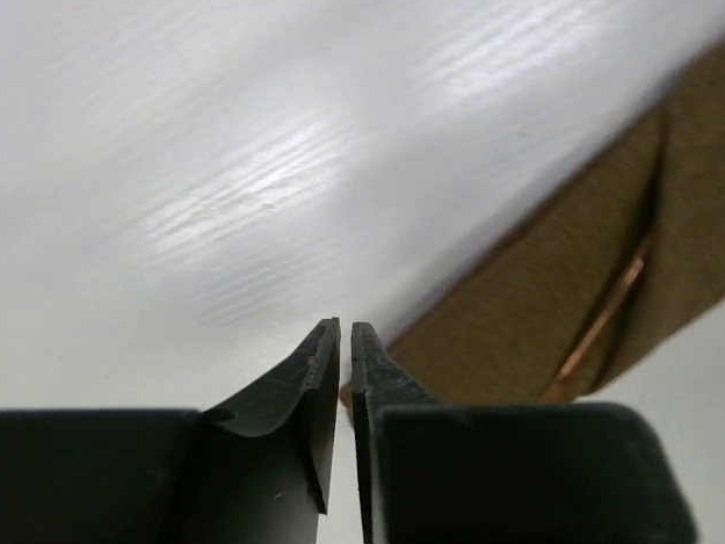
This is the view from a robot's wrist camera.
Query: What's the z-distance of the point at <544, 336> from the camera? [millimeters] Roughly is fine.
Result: 208
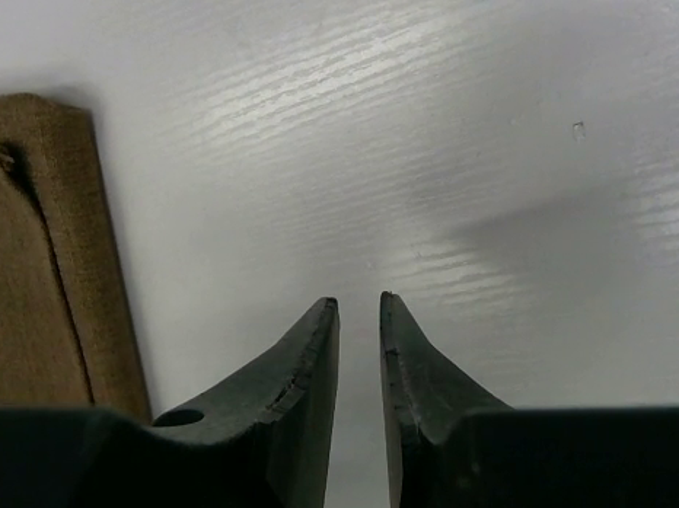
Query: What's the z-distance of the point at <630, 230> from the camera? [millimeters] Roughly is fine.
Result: 160
